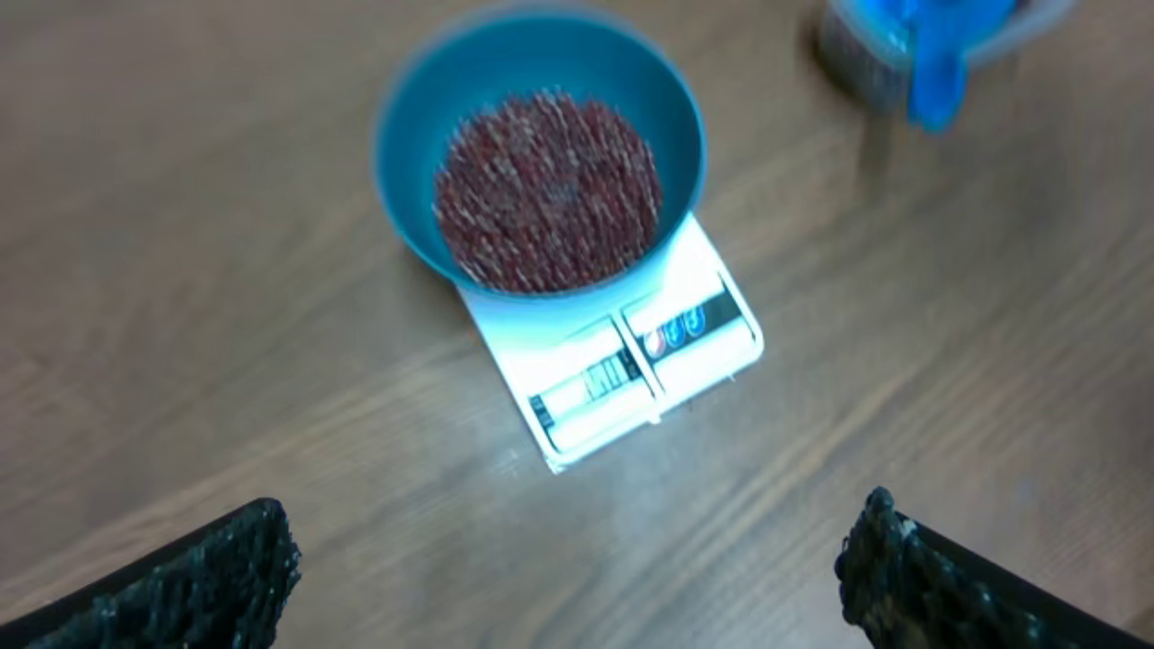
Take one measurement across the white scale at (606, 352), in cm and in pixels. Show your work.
True span ≈ 15.3 cm
Edges: (507, 383), (727, 273)
Span in the image = √((727 − 507)² + (383 − 273)²) = 246 px
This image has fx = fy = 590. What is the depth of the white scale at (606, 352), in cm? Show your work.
Depth = focal length × true span ÷ span in the image = 590 × 15.3 ÷ 246 = 36.7 cm
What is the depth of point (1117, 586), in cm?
34.3
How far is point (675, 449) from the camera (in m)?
0.359
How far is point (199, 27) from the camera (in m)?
0.438
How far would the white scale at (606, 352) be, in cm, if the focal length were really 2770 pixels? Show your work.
Depth = focal length × true span ÷ span in the image = 2770 × 15.3 ÷ 246 = 172.3 cm
